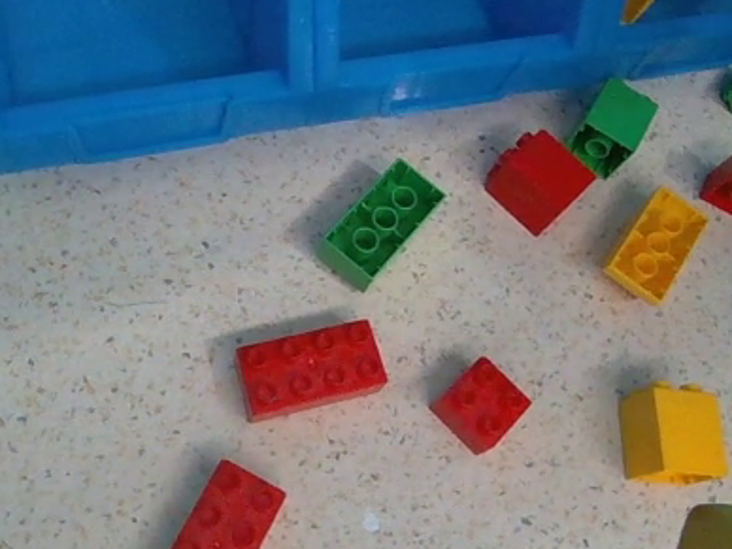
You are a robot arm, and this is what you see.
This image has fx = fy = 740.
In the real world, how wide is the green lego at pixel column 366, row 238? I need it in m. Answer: 0.031
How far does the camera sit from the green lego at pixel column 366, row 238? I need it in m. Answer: 0.360
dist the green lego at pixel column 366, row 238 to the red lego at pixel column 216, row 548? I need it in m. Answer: 0.158
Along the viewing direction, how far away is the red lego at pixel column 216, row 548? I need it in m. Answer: 0.296
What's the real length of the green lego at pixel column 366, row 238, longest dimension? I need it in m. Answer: 0.068
